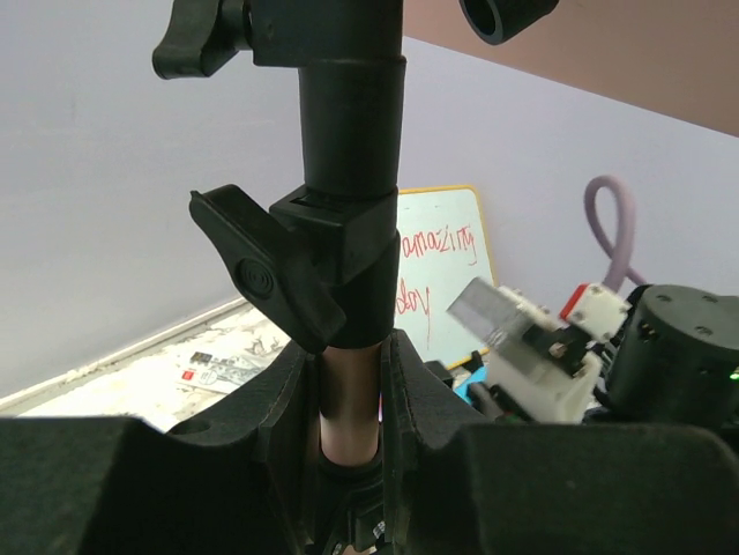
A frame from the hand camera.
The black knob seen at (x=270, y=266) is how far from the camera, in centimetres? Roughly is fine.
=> The black knob seen at (x=270, y=266) sits 8 centimetres from the camera.
